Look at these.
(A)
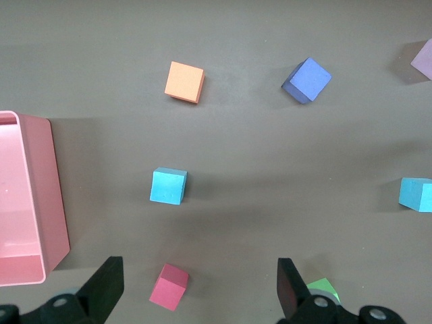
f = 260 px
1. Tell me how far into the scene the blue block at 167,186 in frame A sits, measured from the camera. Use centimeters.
51.4
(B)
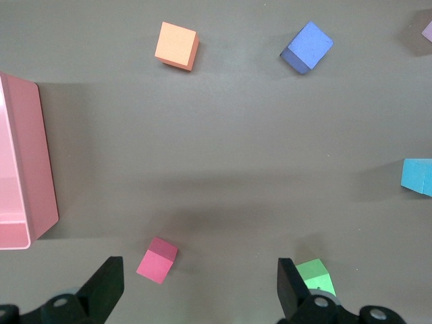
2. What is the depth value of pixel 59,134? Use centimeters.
54.7
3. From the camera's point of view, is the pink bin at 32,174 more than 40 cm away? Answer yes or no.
Yes.
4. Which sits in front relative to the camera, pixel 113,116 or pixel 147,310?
pixel 113,116
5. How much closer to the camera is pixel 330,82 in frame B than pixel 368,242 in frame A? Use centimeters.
7.9
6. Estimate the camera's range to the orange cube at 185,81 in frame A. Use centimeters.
48.4
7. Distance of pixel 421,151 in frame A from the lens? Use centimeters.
57.5
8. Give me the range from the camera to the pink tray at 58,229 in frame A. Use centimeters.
54.6
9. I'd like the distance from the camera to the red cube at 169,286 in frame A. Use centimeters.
54.6
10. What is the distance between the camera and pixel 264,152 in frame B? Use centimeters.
55.2
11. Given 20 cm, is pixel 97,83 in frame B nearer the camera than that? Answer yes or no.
No.
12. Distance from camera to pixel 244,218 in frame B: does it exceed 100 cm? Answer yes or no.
No.
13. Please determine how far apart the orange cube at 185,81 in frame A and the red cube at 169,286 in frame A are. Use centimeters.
41.6
